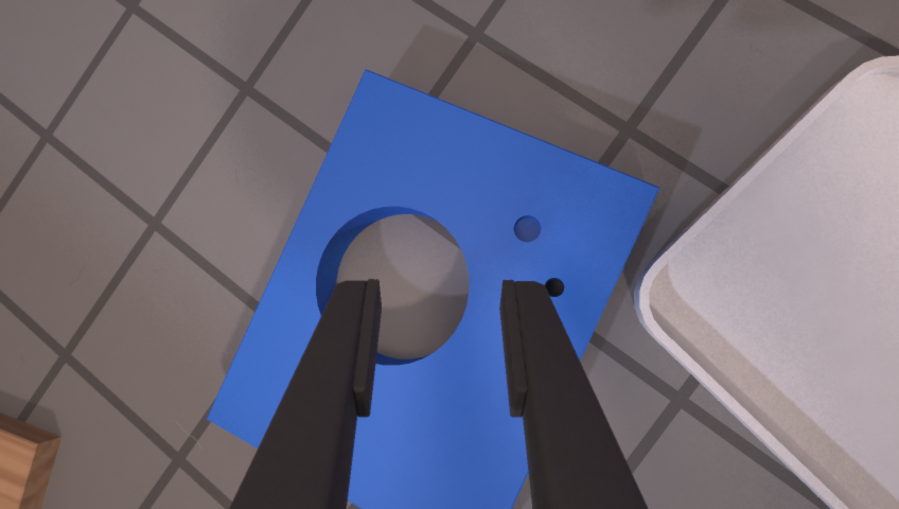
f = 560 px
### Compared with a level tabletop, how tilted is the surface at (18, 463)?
Approx. 0 deg

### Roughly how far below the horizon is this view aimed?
Approx. 79 deg

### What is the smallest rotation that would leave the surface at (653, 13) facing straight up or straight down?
Approx. 0 deg

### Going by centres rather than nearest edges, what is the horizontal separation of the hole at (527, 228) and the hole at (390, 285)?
Approx. 4.2 centimeters

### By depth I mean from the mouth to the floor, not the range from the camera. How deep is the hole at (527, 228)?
Approx. 0.5 centimeters

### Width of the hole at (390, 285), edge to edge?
Approx. 4.5 centimeters

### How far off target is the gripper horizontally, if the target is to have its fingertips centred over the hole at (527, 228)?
Approx. 2.2 centimeters

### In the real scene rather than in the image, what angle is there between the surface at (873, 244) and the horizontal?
Approx. 0 deg

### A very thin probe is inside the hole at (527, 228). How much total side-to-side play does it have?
Approx. 0.7 centimeters

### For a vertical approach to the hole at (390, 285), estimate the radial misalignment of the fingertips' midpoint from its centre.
Approx. 2.5 centimeters

